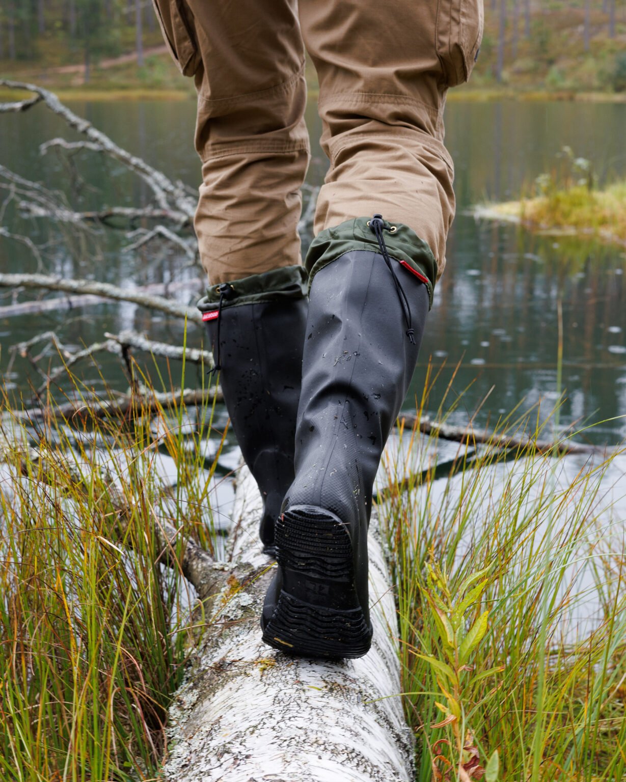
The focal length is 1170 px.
<question>Tell which is farther away: point 208,206 or point 359,383. Reply in plain English.</question>
<answer>In this photo, of point 208,206 and point 359,383, the more distant one is point 208,206.</answer>
<question>What is the direct line distance between the green fabric boot cuff near 369,242 and the black rubber boot near 343,450? Reply in plain English.</question>
<answer>The actual distance between the green fabric boot cuff near 369,242 and the black rubber boot near 343,450 is close to 0.25 meters.</answer>
<question>How distant is the drawstring cord near 401,291 from the boot sole near 316,588? Reply in plain English.</question>
<answer>The distance of the boot sole near 316,588 from the drawstring cord near 401,291 is about 0.35 meters.</answer>
<question>Is the black rubber boot near 343,450 out past 0.6 meters from the camera? True or false?</question>
<answer>True.</answer>
<question>The boot sole is how far from the camera? Reply in plain English.</question>
<answer>The camera sees the boot sole at a depth of 1.22 meters.</answer>
